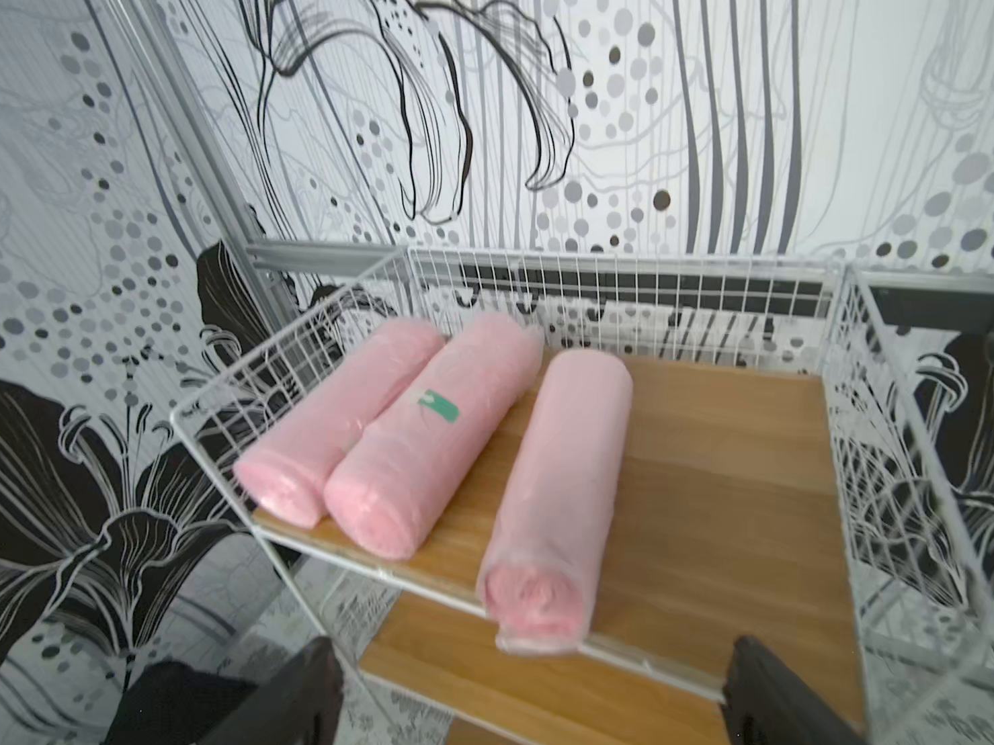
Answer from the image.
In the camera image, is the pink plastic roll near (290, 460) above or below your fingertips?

above

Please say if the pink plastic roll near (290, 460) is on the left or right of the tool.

left

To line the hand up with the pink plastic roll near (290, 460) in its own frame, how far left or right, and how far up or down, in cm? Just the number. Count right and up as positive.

-11.8, -3.2

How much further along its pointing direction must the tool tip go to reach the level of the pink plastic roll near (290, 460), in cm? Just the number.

11.9

